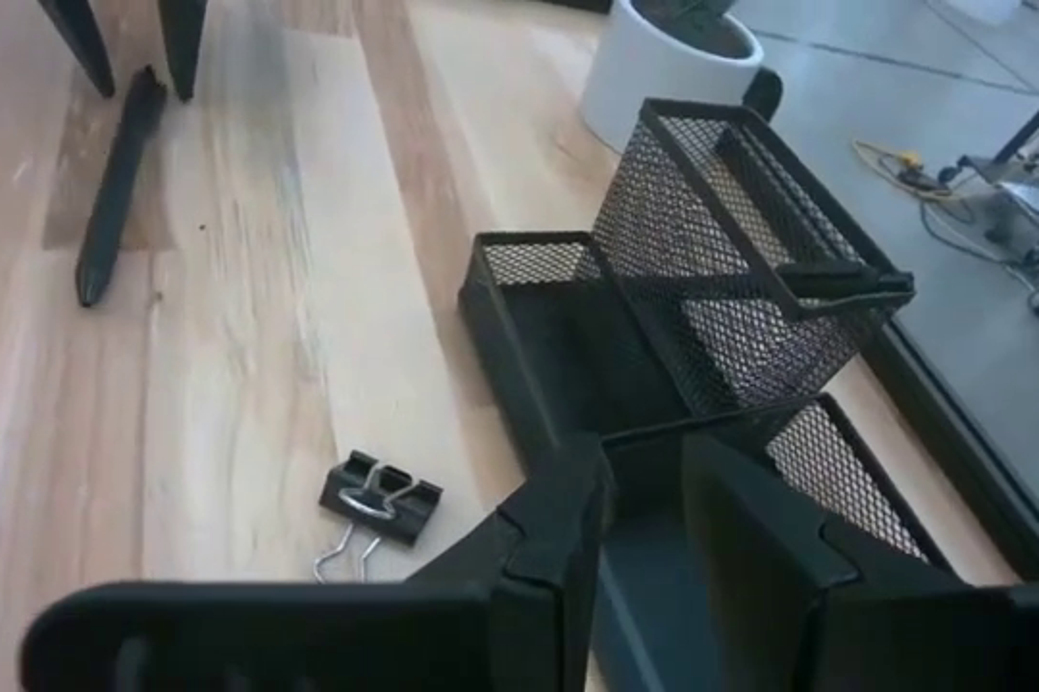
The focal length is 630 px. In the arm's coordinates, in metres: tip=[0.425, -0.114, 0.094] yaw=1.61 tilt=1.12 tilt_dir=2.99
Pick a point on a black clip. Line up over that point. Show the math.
Black clip: pixel (376, 496)
Spot straight below the gripper: (489, 637)
Offset right in the image ≈ -0.041 m
Offset up in the image ≈ 0.033 m
Image right, in the arm's axes = (cos(yaw), sin(yaw)) = (cos(1.61), sin(1.61)) = (-0.039, 0.999)
Image up, in the arm's axes = (-sin(yaw), cos(yaw)) = (-0.999, -0.039)
Move = offset right × image right + offset up × image up = -0.041 × (-0.039, 0.999) + 0.033 × (-0.999, -0.039) = (-0.031, -0.042) m
Goal = tip + move = (0.425, -0.114) + (-0.031, -0.042) = (0.394, -0.156) m
Length of the move = √((-0.031)² + (-0.042)²) = 0.052 m
Lined up to begin with (within 0.02 m)? 0.052 ≥ 0.02, so no
